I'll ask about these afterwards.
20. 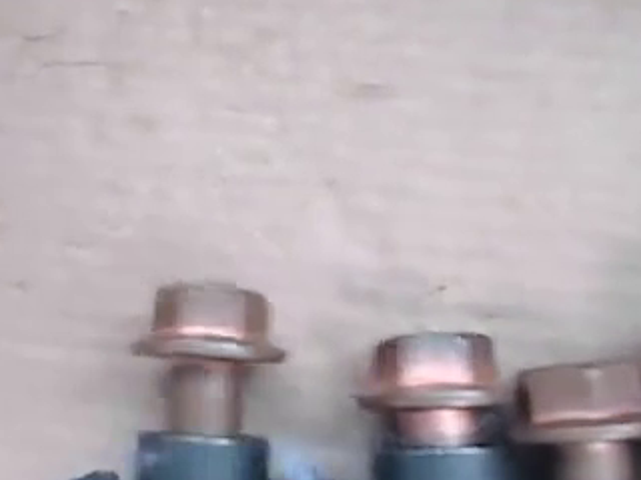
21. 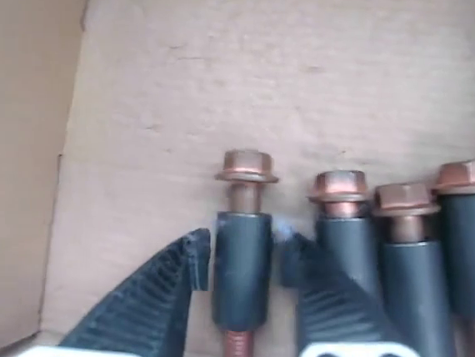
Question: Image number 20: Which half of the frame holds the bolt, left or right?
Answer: Right.

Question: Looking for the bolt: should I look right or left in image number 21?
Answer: Right.

